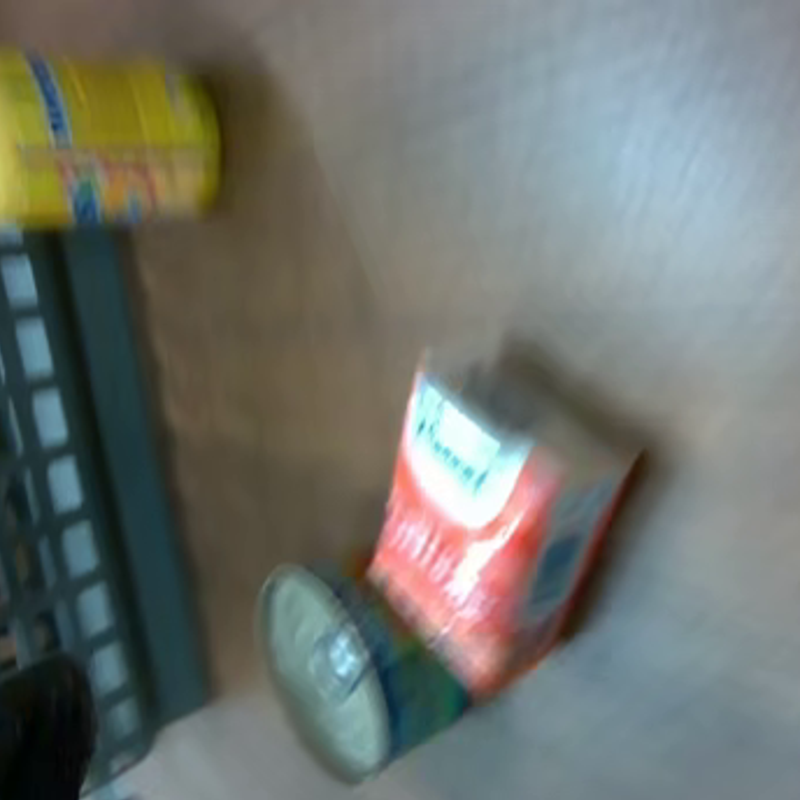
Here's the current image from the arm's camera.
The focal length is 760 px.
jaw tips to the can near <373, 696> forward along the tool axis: 10 cm
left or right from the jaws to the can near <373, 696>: left
